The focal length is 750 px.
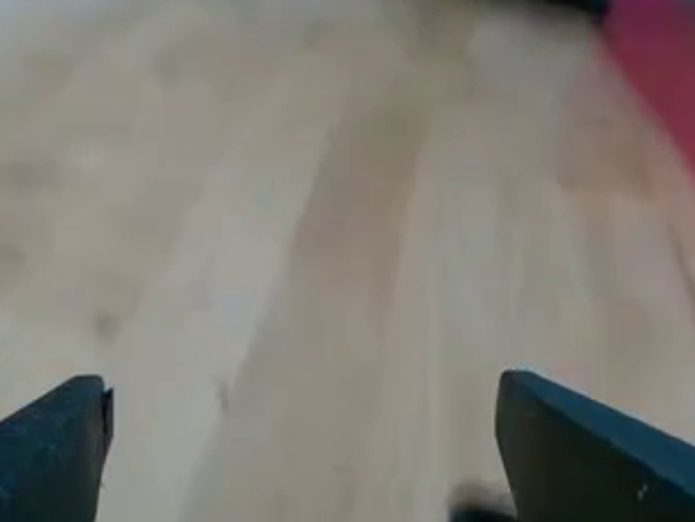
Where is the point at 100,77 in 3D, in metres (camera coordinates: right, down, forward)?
(-0.130, -0.097, 0.379)

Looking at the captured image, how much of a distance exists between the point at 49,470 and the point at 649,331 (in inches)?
12.04

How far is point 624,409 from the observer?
0.296m

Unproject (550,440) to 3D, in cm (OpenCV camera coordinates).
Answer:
(2.4, 2.2, 9.6)

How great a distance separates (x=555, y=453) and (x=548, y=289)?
25.5cm

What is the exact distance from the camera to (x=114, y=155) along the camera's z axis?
0.329 m

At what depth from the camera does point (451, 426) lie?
26.3cm

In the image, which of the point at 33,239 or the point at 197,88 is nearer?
the point at 33,239

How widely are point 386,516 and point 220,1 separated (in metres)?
0.379

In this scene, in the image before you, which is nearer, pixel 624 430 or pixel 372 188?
pixel 624 430

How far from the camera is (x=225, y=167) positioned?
345mm

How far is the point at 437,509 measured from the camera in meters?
0.235

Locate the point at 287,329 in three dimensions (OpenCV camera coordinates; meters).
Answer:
(-0.023, 0.025, 0.275)

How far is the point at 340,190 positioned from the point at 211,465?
17.0cm

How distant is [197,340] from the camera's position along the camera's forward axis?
0.258 meters

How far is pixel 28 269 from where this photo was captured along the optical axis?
0.260m

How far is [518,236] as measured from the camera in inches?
14.53

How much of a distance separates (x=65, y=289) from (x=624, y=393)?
0.702ft

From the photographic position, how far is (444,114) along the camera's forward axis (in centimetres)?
44.8

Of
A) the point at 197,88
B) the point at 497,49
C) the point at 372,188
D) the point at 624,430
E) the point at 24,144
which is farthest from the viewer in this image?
the point at 497,49

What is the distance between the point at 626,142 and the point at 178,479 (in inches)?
14.55

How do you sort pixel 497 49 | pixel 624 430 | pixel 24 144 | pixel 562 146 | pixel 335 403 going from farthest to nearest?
1. pixel 497 49
2. pixel 562 146
3. pixel 24 144
4. pixel 335 403
5. pixel 624 430

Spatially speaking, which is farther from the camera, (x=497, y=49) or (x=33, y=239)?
(x=497, y=49)
